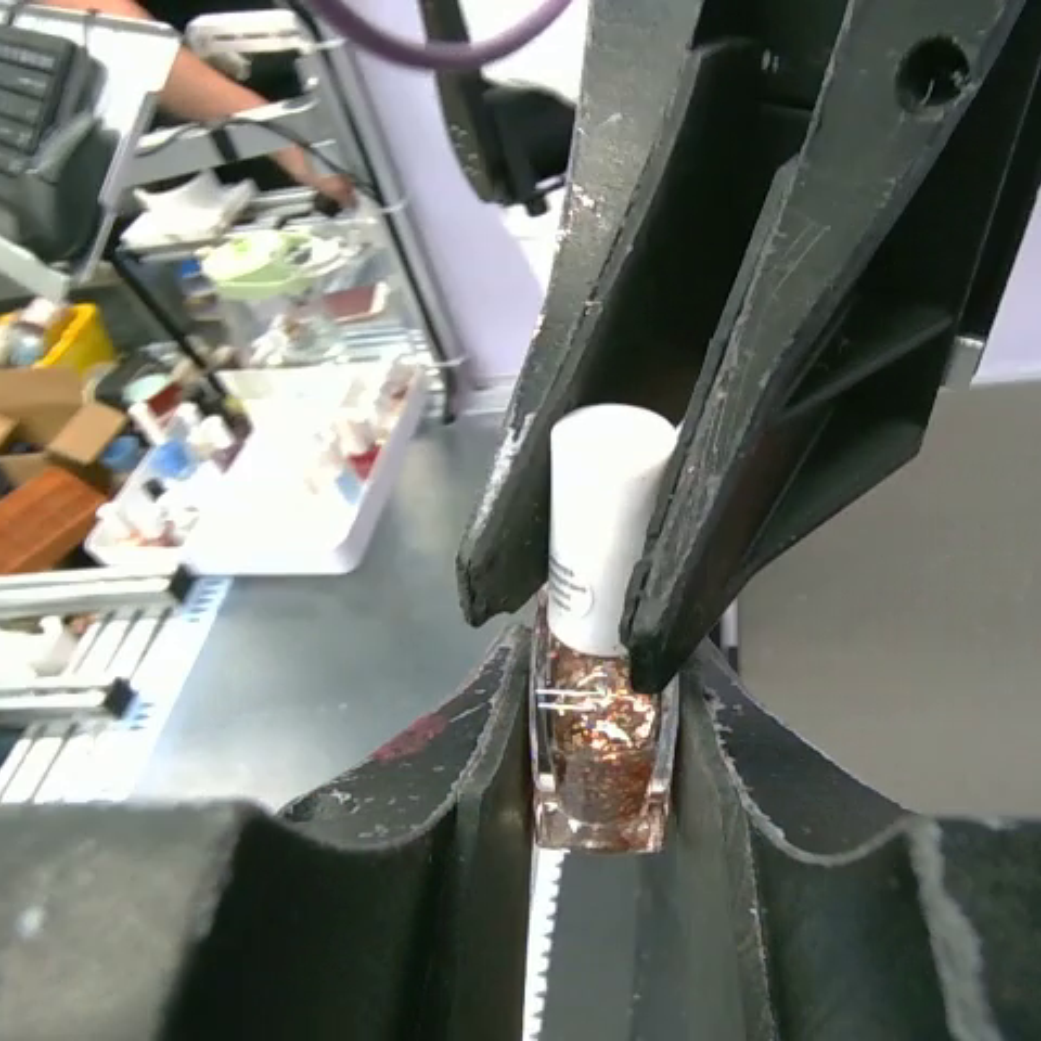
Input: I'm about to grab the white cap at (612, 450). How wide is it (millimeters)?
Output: ~12 millimeters
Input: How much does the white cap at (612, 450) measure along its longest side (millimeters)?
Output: ~32 millimeters
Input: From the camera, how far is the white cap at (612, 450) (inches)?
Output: ~3.9 inches
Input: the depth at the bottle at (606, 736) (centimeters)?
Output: ~11.3 centimeters
